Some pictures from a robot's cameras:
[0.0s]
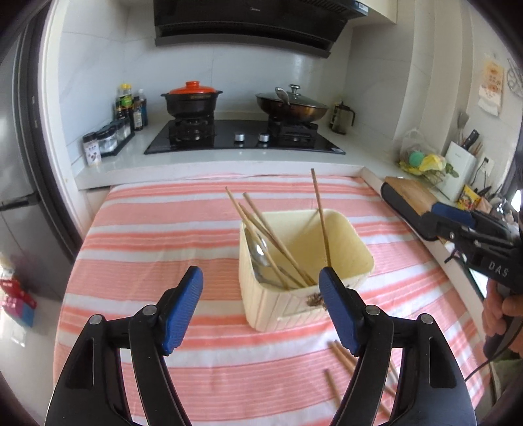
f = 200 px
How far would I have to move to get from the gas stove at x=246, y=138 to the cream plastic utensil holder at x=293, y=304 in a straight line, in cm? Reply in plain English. roughly 64.8 centimetres
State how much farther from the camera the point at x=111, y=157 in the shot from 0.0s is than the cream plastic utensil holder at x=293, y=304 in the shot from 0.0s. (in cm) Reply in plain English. Roughly 33.2 centimetres.
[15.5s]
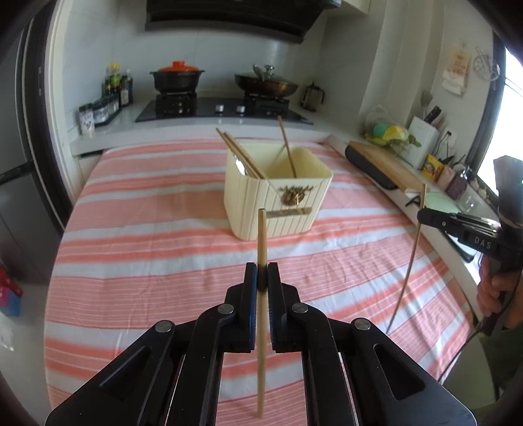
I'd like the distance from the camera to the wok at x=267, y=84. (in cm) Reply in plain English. Estimated at 72.3 centimetres.
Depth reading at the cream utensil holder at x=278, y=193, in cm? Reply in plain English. Roughly 29.1 centimetres.
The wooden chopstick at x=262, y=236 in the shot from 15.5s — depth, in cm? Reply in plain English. About 15.5 centimetres from the camera.
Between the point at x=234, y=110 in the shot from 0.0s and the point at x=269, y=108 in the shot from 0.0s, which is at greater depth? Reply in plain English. I think the point at x=234, y=110 in the shot from 0.0s.
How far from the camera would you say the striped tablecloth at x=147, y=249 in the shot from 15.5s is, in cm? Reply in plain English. The depth is 28.9 centimetres.
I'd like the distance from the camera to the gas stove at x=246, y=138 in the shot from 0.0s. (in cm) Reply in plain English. Approximately 71.6 centimetres.
